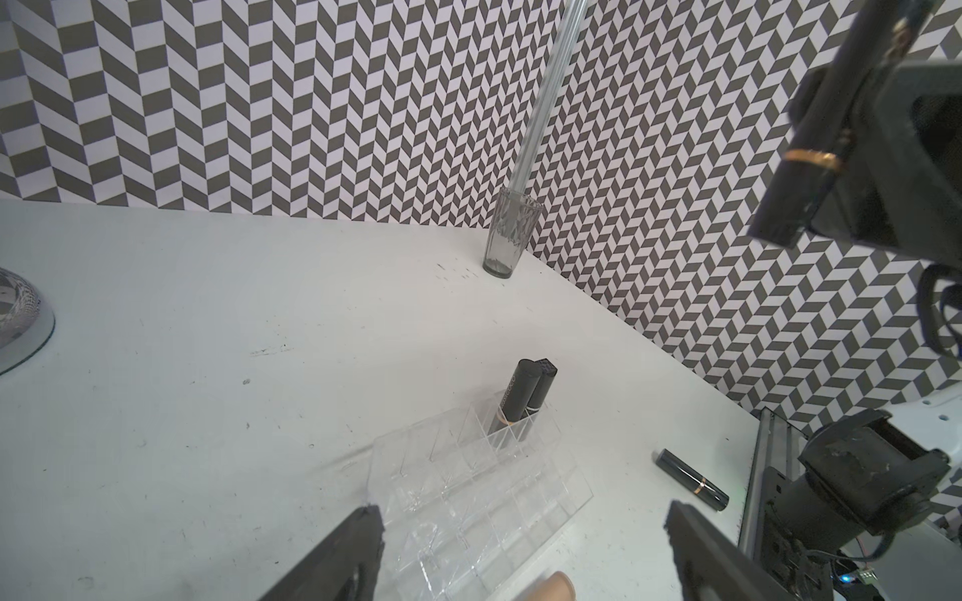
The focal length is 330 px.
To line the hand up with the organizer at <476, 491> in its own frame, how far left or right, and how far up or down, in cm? Go 2.7 centimeters left and 15.8 centimeters down.
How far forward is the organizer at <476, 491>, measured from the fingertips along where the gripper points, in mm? That'd be 128 millimeters.
